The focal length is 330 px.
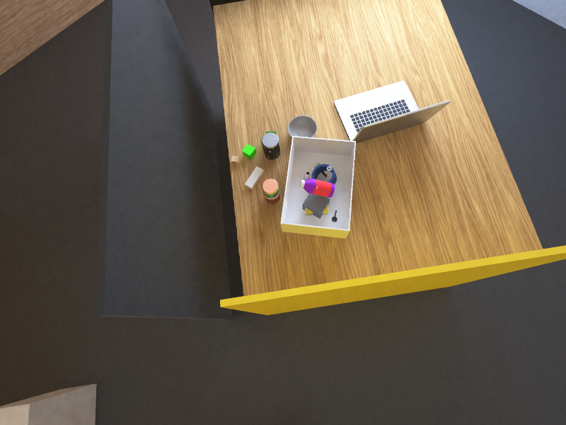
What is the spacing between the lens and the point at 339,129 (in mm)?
1492

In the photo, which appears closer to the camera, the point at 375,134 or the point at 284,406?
the point at 375,134

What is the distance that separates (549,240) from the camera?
7.170 ft

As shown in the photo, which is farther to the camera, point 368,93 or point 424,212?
point 368,93

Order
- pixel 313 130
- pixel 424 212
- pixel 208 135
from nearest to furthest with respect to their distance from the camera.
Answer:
1. pixel 424 212
2. pixel 313 130
3. pixel 208 135

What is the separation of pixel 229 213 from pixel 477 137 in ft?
5.236

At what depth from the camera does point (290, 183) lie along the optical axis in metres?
1.421

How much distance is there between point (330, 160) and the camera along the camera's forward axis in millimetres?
1444

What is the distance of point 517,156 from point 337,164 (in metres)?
1.758

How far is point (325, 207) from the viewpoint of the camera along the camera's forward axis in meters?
1.333

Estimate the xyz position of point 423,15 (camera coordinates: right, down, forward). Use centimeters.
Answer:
(71.5, -100.0, 167.0)

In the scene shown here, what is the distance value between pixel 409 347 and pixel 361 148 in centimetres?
133.3

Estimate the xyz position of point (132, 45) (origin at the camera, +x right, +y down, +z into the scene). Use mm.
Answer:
(-549, -609, 1198)

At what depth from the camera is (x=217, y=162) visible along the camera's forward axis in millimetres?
2500

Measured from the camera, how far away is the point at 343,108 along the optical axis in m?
1.514

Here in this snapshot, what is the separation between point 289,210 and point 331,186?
209 mm

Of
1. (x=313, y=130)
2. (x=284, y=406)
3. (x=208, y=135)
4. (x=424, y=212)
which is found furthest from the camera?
(x=208, y=135)

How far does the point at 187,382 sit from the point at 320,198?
152.3 centimetres

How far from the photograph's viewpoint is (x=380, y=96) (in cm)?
152.1

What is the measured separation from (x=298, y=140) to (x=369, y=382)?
1.531 metres

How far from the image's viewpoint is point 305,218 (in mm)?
1367

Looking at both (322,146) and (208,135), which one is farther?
(208,135)

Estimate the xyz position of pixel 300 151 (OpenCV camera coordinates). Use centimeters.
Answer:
(7.7, -27.0, 146.6)
